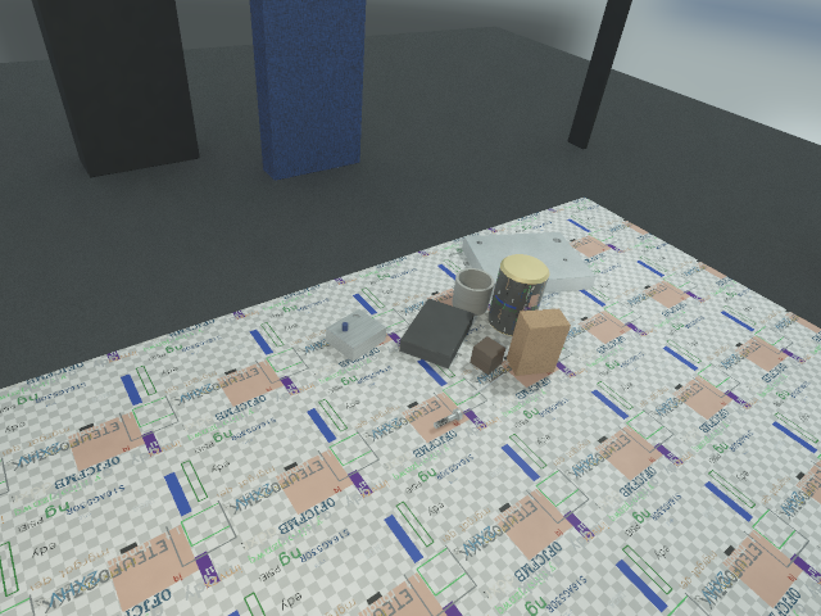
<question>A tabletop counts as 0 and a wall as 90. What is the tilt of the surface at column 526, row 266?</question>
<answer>About 0 degrees</answer>
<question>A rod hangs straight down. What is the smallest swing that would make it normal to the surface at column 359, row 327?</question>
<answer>About 0 degrees</answer>
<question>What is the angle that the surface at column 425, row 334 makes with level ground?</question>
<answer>About 0 degrees</answer>
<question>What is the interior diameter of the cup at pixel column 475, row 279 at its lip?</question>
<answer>About 5 cm</answer>
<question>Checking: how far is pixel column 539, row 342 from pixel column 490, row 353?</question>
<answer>About 7 cm</answer>
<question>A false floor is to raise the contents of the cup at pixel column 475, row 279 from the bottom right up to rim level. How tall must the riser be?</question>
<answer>About 5 cm</answer>
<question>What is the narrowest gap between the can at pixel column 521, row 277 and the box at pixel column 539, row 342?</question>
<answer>About 4 cm</answer>
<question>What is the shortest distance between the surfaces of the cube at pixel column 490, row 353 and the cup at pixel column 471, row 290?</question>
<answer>About 8 cm</answer>
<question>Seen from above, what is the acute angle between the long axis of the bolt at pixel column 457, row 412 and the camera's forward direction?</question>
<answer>About 51 degrees</answer>
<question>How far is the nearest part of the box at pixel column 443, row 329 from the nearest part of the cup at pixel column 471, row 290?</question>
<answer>About 2 cm</answer>
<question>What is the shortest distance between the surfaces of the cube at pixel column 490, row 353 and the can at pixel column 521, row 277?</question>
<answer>About 5 cm</answer>
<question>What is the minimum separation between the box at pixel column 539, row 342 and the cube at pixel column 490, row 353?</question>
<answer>About 1 cm</answer>
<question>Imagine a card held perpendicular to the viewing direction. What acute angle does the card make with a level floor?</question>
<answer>About 51 degrees</answer>
